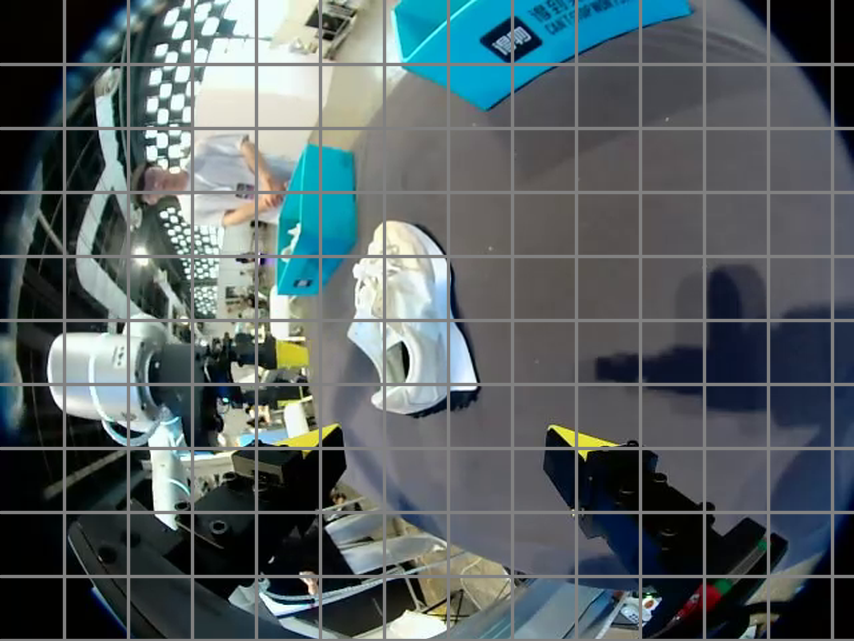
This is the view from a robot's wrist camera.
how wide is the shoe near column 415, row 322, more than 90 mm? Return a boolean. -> True
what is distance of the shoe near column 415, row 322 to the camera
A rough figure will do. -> Approximately 316 mm
